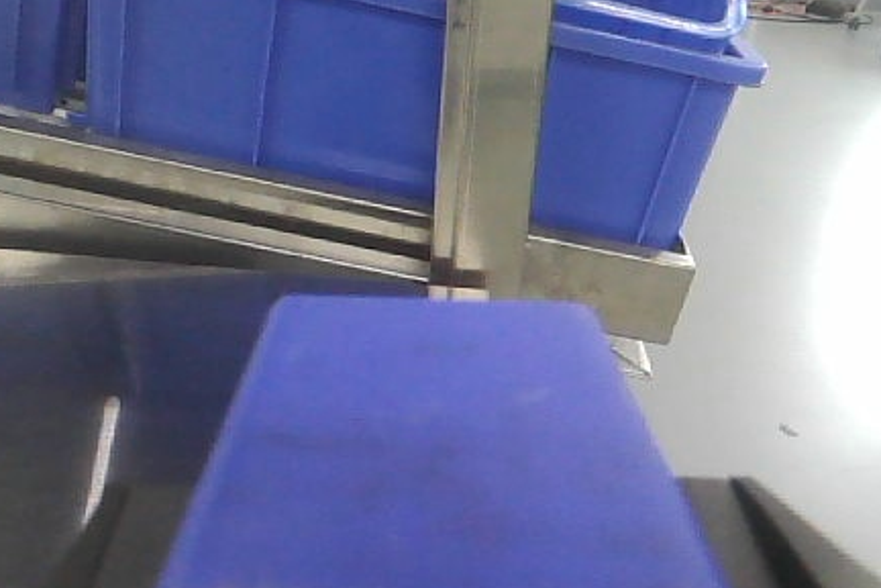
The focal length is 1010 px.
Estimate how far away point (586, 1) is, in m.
0.683
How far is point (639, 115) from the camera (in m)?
0.706
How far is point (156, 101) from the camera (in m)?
0.717
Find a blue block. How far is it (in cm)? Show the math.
Pixel: (441, 584)
Edge pixels: (174, 548), (706, 548)
Apparent size = 706 - 174 = 532 px
Physical size ≈ 4.0 cm
Depth = focal length × physical size / apparent size = 1010 × 4.0 / 532 = 7.6 cm
